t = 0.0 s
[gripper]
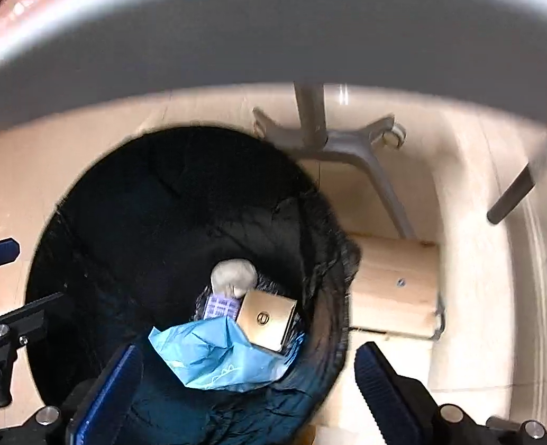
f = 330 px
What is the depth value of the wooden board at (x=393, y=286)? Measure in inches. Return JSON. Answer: {"result_in": 15.3}
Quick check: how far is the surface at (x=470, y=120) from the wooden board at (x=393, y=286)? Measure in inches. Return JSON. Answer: {"result_in": 35.5}
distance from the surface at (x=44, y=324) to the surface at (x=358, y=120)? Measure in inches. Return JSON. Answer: {"result_in": 40.3}
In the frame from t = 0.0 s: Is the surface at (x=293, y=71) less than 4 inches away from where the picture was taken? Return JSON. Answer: {"result": true}
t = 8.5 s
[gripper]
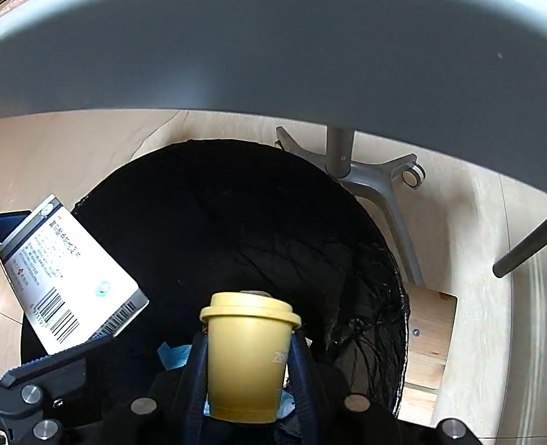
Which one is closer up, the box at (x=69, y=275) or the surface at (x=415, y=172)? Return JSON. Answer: {"result": "box at (x=69, y=275)"}
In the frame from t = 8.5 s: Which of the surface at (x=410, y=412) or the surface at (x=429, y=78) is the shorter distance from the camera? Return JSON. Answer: {"result": "surface at (x=429, y=78)"}
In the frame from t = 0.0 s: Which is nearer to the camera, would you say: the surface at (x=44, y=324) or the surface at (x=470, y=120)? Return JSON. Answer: {"result": "surface at (x=44, y=324)"}
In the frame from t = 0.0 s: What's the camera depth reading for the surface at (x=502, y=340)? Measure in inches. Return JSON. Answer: {"result_in": 26.6}
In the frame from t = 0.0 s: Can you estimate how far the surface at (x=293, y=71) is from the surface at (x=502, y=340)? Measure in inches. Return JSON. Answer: {"result_in": 36.4}
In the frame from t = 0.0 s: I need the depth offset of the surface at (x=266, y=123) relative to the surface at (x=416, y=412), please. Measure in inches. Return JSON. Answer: {"result_in": 32.3}
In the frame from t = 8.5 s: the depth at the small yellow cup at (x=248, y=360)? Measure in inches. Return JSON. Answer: {"result_in": 3.8}
